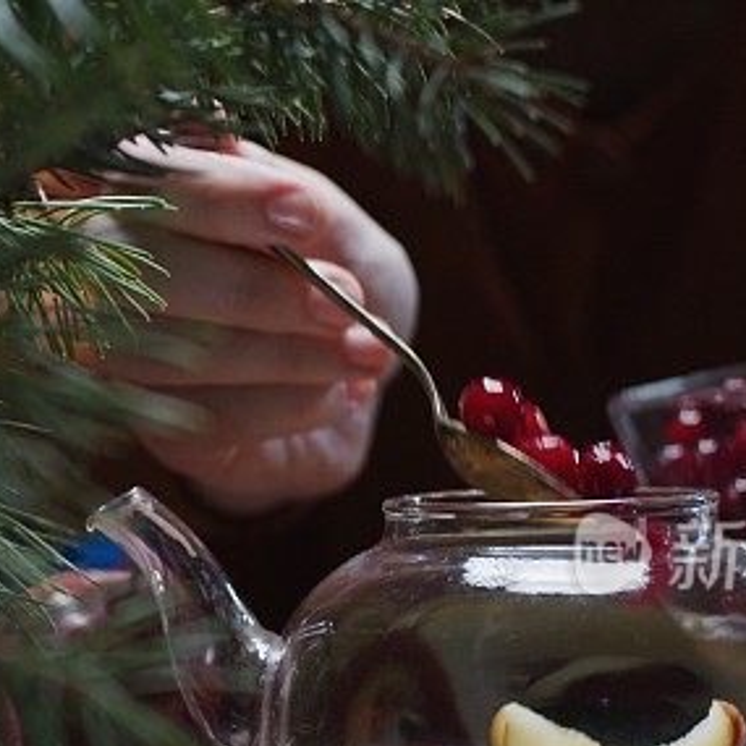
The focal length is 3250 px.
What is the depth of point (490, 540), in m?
0.76
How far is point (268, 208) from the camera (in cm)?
83.1
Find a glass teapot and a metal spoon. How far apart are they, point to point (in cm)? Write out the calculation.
Glass teapot: pixel (556, 694), depth ≈ 75.0 cm
Metal spoon: pixel (451, 433), depth ≈ 77.8 cm
Difference across the image ≈ 6.5 cm
Depth difference = 77.8 - 75.0 = 2.8 cm
Straight-line distance = √(difference across the image² + depth difference²) = √(6.5² + 2.8²) = 7.1 cm
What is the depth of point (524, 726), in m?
0.75
